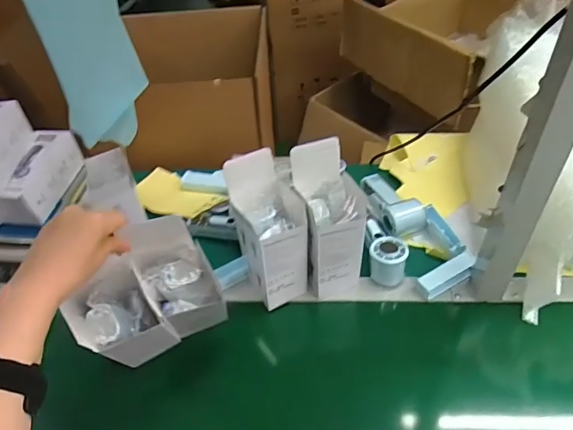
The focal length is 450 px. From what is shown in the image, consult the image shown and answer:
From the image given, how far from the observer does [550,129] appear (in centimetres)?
49.1

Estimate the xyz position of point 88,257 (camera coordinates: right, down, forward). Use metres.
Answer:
(-0.173, 0.037, 0.387)

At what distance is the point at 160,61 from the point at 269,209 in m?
0.704

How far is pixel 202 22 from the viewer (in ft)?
3.713

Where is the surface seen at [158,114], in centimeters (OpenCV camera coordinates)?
(-25.3, -19.9, 88.7)

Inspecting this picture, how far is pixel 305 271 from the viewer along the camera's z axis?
704 millimetres

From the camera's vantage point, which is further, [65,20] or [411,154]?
[411,154]

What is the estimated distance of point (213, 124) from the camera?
924 millimetres

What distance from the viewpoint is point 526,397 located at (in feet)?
2.750

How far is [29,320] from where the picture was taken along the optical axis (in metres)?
0.344

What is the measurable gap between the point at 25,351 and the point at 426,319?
0.703m

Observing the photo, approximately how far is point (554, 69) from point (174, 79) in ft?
3.039

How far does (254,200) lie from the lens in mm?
629

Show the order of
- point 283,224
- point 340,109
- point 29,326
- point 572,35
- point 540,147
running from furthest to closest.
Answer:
1. point 340,109
2. point 283,224
3. point 540,147
4. point 572,35
5. point 29,326

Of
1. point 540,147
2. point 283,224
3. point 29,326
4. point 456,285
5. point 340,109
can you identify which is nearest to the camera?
point 29,326

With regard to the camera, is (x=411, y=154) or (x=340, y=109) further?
(x=340, y=109)

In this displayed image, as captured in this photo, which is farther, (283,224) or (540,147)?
(283,224)

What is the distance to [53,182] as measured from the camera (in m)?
0.731

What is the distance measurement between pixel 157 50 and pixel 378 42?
649 millimetres

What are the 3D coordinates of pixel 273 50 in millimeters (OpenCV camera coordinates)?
(-56, -686, 1901)

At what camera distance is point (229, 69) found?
1.204 m

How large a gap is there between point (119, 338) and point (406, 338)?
1.969ft

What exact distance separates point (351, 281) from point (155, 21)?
2.641ft
